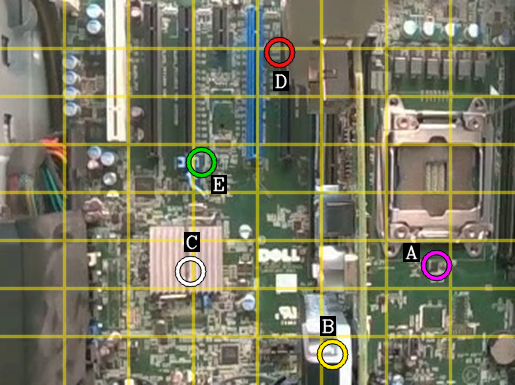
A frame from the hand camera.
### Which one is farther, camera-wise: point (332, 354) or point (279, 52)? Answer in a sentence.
I'd go with point (279, 52).

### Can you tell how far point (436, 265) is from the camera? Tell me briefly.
Roughly 372 millimeters from the viewpoint.

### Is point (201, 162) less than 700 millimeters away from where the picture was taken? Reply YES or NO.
YES

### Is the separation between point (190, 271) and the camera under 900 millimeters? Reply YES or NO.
YES

